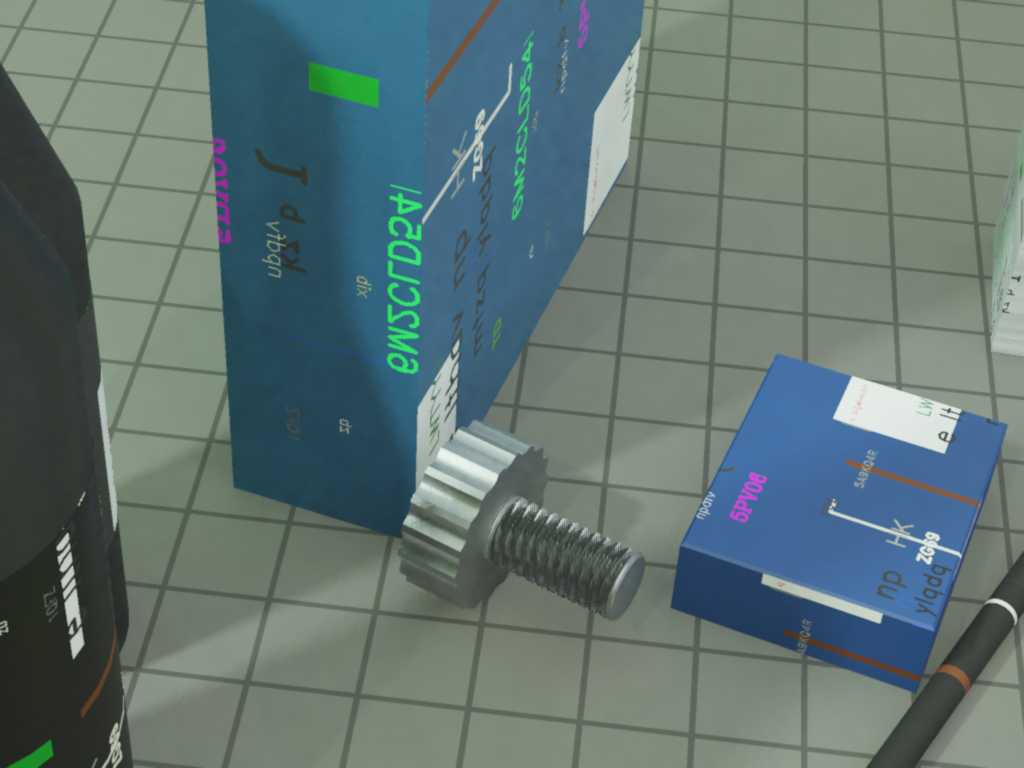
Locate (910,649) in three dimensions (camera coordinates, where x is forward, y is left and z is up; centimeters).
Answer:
(52.8, -10.4, -6.9)

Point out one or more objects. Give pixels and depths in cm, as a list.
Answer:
- box (839,521): 54.6 cm

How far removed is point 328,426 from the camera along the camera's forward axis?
1.804ft

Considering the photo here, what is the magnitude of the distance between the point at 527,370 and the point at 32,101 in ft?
0.72

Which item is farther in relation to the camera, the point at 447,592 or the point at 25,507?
the point at 447,592

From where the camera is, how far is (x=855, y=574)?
532 mm

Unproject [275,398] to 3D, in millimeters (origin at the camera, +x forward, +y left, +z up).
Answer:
(550, 64, -4)

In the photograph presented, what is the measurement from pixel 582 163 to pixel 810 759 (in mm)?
212

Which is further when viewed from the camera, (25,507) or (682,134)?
(682,134)

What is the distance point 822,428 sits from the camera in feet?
1.88

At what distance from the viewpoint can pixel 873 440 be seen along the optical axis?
1.872ft

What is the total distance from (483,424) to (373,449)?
3.2 centimetres

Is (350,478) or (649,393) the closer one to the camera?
(350,478)

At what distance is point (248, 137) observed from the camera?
0.49 m

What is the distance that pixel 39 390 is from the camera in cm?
33.9

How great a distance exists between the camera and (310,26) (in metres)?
0.47

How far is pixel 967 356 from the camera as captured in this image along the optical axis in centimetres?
64.0

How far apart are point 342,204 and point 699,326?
0.593 feet
